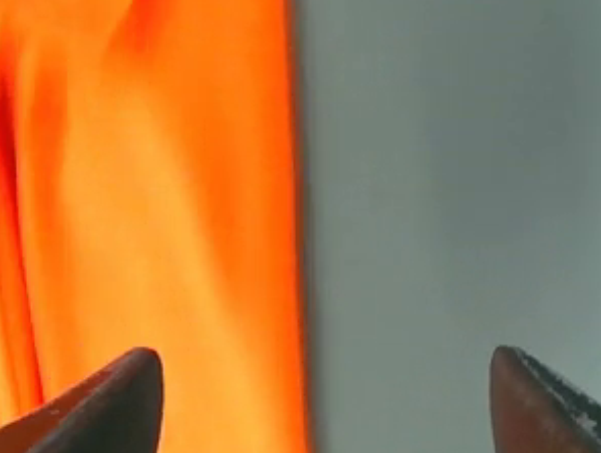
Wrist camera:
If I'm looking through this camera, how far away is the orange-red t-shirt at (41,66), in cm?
Depth: 27.1cm.
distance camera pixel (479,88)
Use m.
Maybe 0.234m.
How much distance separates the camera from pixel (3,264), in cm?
Its depth is about 29.7cm.
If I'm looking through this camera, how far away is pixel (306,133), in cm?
25.8cm.
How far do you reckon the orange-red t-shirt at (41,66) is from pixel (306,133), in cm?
~9.1cm
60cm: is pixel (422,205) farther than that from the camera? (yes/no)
no
